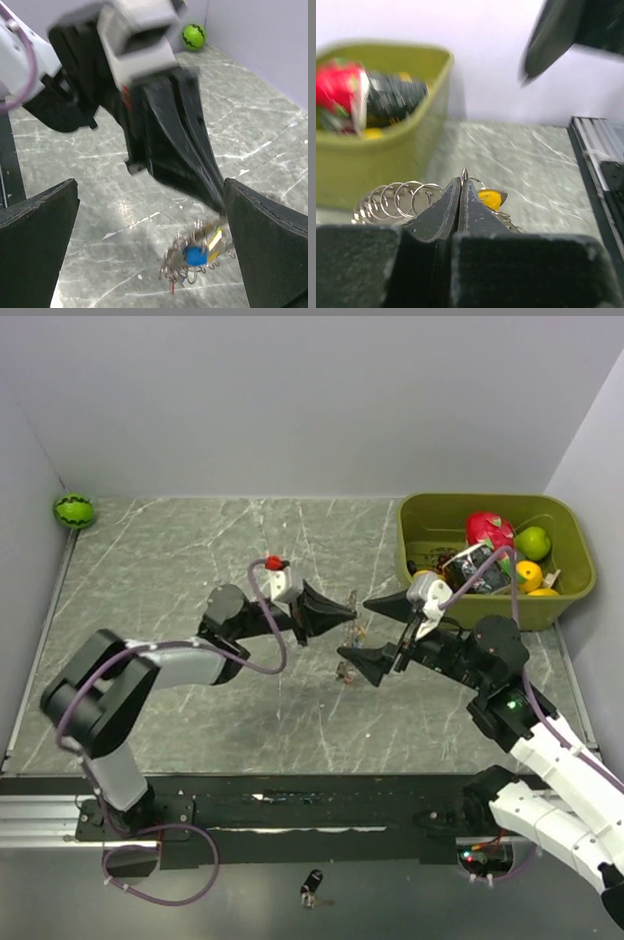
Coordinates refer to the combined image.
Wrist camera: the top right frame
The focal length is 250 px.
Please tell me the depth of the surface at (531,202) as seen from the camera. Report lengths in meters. 0.441 meters
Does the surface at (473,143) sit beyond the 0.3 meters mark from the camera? yes
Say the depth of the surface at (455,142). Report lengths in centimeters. 57.4 centimeters
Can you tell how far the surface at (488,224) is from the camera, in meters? 0.083 meters
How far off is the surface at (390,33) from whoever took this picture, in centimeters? 59.6 centimeters
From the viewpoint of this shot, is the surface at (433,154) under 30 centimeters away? no
